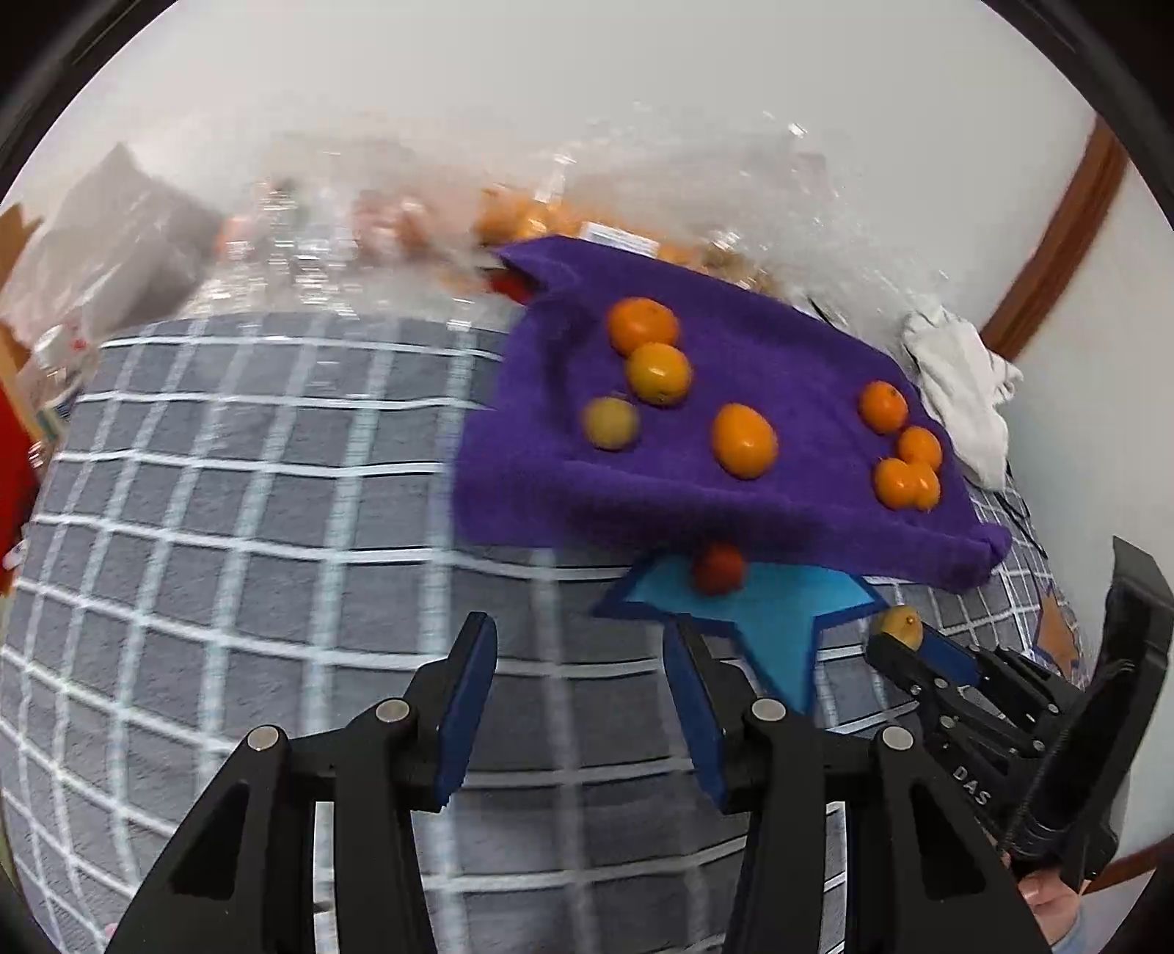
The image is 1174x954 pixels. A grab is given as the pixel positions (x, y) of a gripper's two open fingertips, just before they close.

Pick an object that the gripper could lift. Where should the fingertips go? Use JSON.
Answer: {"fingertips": [[593, 391], [615, 491]]}

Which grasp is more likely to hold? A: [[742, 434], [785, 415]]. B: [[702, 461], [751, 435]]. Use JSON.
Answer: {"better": "B", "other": "finger_hits_object"}

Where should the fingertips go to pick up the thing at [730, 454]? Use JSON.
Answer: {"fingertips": [[671, 440], [784, 451]]}

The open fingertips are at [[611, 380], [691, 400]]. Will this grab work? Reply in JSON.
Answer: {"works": true}

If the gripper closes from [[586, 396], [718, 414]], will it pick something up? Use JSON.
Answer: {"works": false, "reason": "slips"}

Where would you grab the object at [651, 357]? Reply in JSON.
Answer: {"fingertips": [[605, 365], [699, 412]]}

